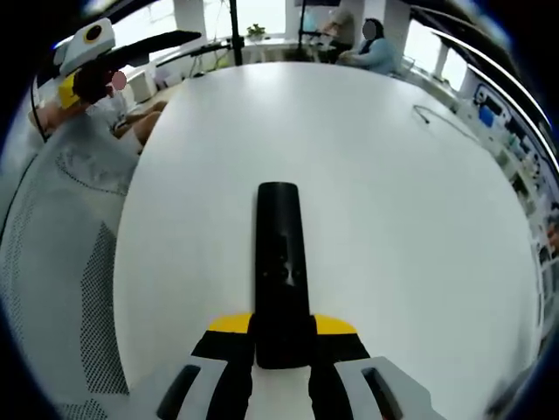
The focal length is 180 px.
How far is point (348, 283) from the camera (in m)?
0.135
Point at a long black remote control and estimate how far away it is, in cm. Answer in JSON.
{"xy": [282, 314], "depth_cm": 10.4}
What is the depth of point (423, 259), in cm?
14.1
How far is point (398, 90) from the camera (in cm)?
41.8
